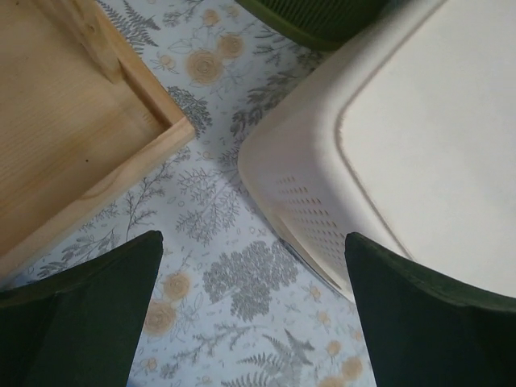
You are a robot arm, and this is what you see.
Query: How far does the basket at (319, 24) sit from the gripper fingertips in m? Leave out the unit.
Result: 0.294
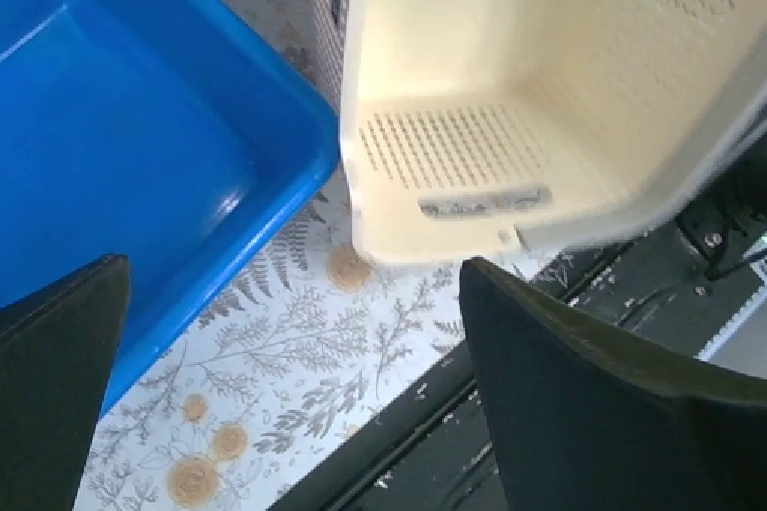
Query: How far does the white basket at (548, 9) sit from the gripper fingertips in m? Leave out the unit.
Result: 0.402
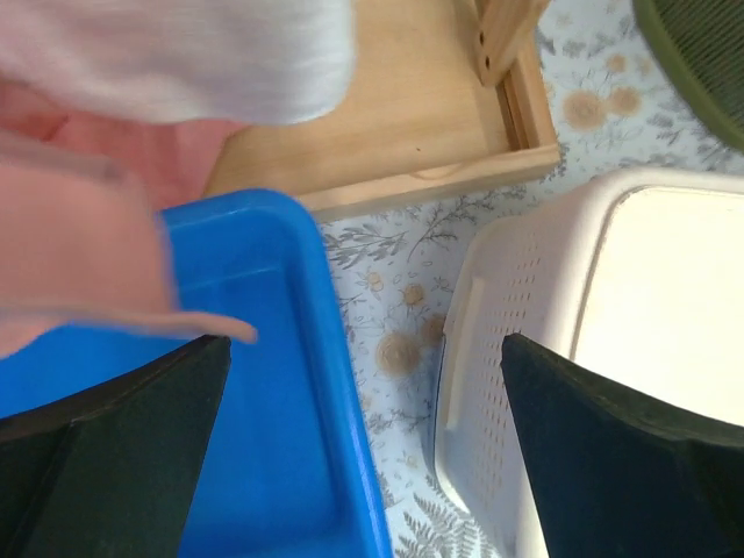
Query: How far does the blue tub at (287, 487) sit from the gripper fingertips in m? Leave out the unit.
Result: 0.300
